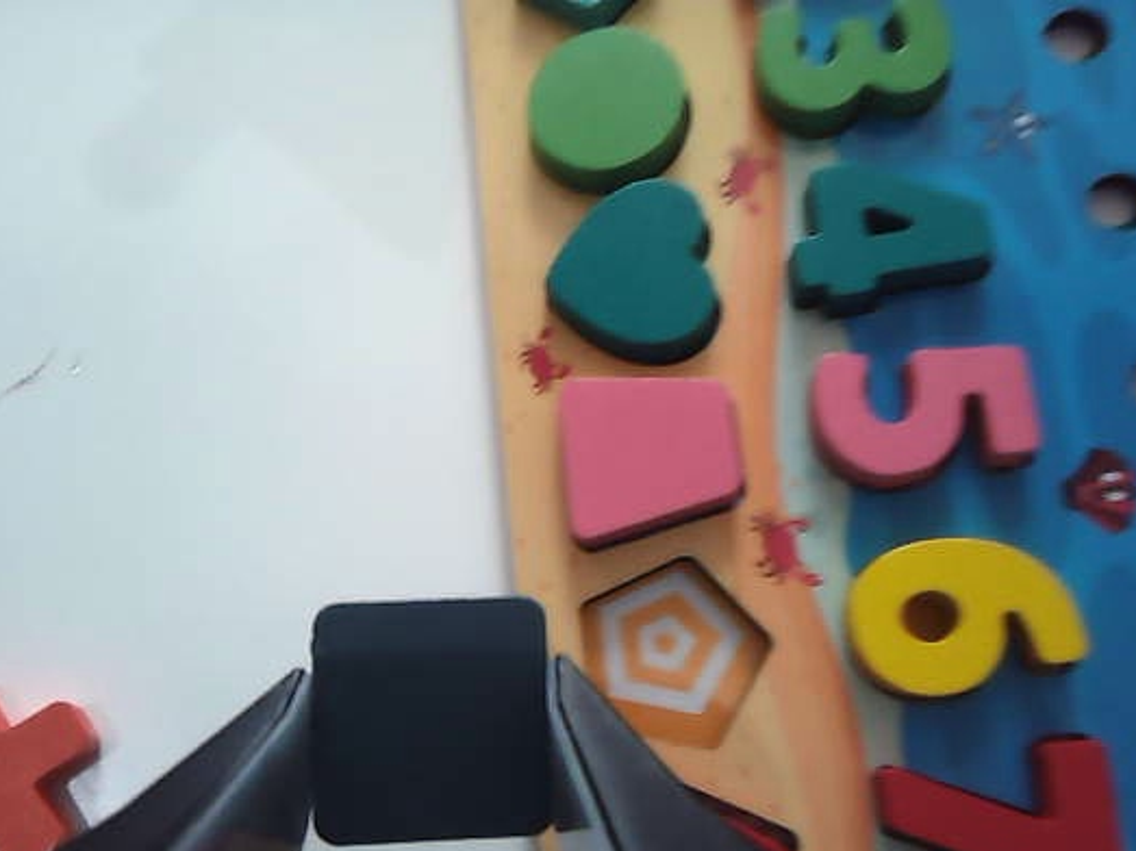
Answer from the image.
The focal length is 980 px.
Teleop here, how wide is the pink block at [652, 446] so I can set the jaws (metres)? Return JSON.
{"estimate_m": 0.036}

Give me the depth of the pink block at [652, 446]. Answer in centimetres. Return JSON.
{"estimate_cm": 20.5}

